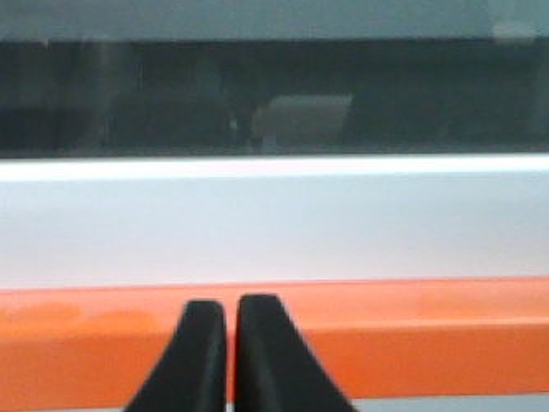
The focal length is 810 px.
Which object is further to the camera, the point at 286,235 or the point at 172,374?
the point at 286,235

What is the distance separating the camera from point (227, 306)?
0.210 m

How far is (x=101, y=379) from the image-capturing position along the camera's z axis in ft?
0.706

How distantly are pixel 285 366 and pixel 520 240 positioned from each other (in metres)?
0.160

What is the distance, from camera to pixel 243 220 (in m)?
0.225

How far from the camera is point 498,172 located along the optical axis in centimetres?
22.8

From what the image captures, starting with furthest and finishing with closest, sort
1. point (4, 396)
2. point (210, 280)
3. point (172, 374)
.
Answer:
point (210, 280), point (4, 396), point (172, 374)

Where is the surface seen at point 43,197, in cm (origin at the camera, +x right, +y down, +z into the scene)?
(-6.2, -0.2, 21.6)

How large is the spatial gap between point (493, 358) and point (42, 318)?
0.397 ft

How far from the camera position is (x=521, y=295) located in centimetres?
23.8

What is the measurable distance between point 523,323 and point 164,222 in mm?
100

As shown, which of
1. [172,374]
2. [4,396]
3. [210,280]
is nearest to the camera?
[172,374]

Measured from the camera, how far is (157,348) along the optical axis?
21.4 cm

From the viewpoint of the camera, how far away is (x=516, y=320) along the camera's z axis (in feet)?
0.745

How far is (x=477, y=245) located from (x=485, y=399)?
0.049 meters

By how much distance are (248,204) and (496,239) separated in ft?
0.237

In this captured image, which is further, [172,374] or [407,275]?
[407,275]

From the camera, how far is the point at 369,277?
9.44 inches

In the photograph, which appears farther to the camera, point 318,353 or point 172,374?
point 318,353

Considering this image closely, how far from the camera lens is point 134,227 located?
22.3 centimetres

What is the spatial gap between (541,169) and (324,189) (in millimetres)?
59

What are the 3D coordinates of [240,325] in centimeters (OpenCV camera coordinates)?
(-0.4, 1.5, 10.7)

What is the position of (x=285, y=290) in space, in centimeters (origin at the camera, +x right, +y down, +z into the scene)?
(0.3, 2.4, 23.3)
